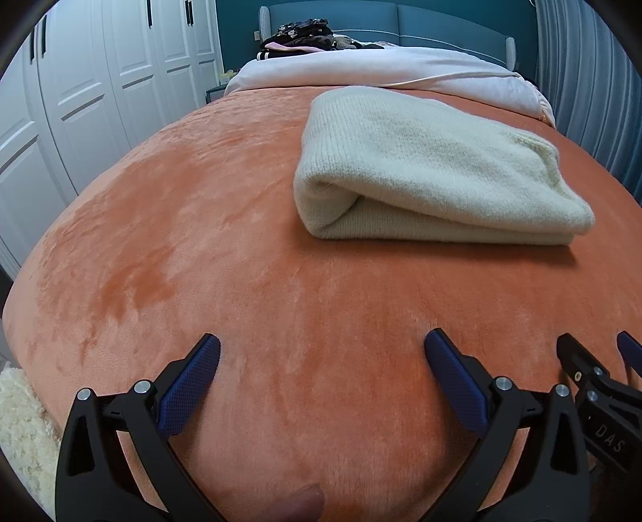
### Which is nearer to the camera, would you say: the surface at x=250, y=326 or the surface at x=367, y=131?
The surface at x=250, y=326

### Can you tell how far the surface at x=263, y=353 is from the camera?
Roughly 10.7cm

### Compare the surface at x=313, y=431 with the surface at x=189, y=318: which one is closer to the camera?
The surface at x=313, y=431

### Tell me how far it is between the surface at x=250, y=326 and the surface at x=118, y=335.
Roughly 9.0cm

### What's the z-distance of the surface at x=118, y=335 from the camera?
Roughly 10.8cm

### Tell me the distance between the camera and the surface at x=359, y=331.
Roughly 11.3cm

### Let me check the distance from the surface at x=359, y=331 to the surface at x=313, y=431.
Roughly 5.1cm

